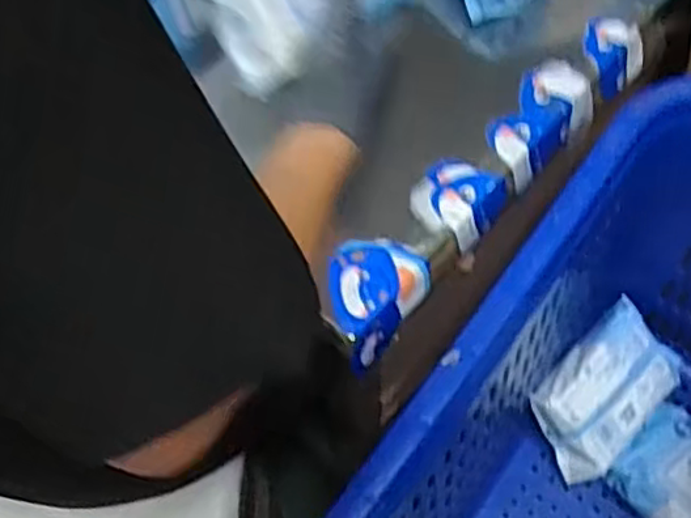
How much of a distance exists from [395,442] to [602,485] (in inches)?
16.09

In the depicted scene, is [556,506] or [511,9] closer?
[511,9]

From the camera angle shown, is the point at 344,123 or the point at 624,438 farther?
the point at 624,438

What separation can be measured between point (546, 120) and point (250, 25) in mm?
242

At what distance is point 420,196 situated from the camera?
1.983ft

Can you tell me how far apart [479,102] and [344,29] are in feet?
0.562

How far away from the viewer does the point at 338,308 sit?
562mm

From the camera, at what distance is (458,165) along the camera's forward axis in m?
0.607

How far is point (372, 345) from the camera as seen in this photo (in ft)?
1.910

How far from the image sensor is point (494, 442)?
2.790ft

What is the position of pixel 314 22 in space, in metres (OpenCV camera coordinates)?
(-0.021, -0.160, 0.555)

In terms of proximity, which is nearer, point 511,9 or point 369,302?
point 369,302

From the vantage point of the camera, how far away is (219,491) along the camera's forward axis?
688 mm

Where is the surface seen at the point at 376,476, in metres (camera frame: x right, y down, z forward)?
(0.019, 0.135, 0.507)

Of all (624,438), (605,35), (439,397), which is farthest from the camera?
(624,438)

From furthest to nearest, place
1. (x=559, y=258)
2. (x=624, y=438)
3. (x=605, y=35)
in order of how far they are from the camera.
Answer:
(x=624, y=438), (x=605, y=35), (x=559, y=258)

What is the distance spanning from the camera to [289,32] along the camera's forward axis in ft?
1.796

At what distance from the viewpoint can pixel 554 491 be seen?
2.758 feet

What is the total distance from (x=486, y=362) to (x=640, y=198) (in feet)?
0.908

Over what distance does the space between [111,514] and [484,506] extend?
372 mm

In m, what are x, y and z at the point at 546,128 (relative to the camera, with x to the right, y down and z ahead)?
(0.156, -0.101, 0.633)

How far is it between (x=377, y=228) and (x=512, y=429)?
11.99 inches

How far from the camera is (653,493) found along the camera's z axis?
780mm
